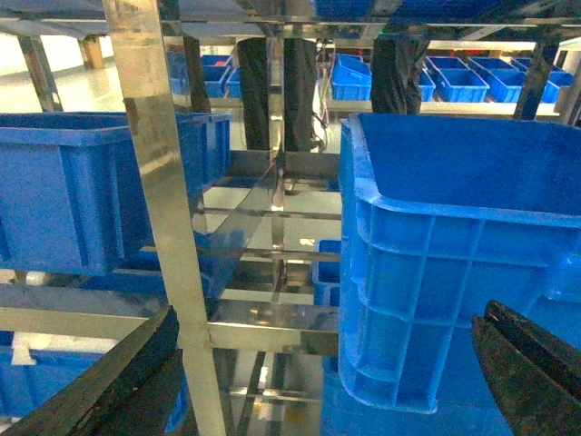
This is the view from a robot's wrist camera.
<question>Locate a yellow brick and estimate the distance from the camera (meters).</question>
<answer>There isn't a yellow brick in this view.</answer>
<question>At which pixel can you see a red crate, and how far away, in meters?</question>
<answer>No red crate in view, so I can't say.</answer>
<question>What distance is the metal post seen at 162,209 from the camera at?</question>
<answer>Along the camera's viewing axis, the metal post seen at 162,209 is 0.320 metres out.</answer>
